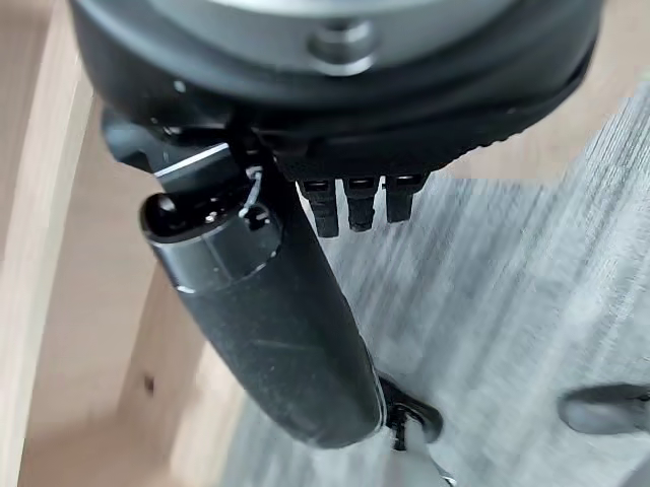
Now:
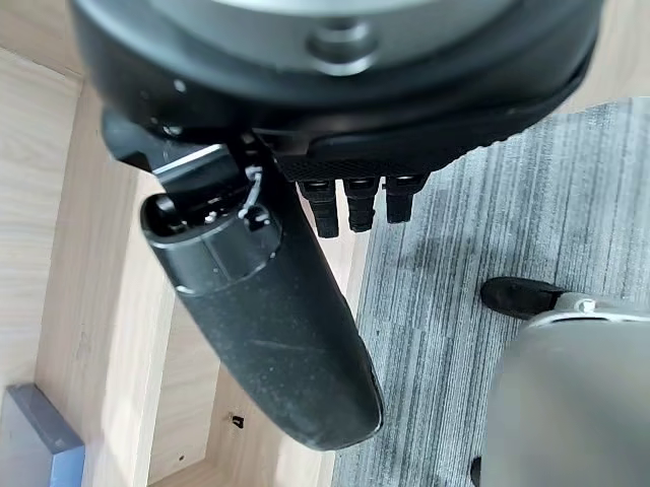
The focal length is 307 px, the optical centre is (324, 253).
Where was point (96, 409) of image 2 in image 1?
out of view
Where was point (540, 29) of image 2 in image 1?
on the gripper
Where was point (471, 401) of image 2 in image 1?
hidden
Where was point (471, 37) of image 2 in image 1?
on the gripper
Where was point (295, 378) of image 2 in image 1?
on the gripper
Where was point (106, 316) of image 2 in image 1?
out of view
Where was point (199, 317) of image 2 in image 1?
on the gripper
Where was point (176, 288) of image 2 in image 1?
on the gripper
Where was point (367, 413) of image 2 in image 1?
on the gripper
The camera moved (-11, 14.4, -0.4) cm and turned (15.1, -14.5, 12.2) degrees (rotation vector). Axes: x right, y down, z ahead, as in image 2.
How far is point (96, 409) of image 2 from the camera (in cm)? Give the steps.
Match in image 1: out of view, so can't triangulate
Depth by eye ≈ 38.6 cm
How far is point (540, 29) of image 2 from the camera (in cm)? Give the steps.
Match in image 1: it moves with the camera, so can't triangulate
Depth by eye ≈ 4.3 cm
